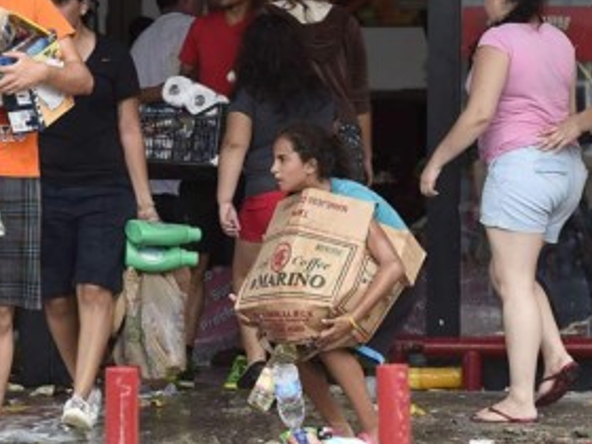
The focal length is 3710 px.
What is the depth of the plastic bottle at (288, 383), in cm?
1395.3
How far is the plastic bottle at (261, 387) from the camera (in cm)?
1428.3
